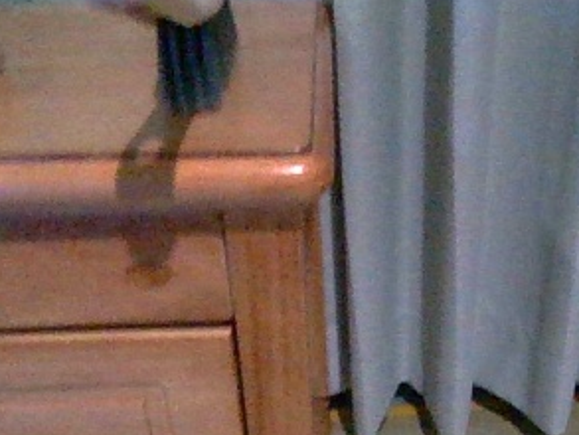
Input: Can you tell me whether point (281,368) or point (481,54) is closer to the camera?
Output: point (281,368)
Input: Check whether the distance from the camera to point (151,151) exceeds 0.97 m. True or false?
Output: false
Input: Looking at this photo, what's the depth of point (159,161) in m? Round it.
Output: 0.38 m
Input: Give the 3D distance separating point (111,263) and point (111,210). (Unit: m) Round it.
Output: 0.04 m
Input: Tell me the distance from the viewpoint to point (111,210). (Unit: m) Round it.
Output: 0.39 m
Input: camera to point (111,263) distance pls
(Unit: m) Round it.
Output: 0.42 m
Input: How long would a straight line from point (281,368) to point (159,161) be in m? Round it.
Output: 0.13 m
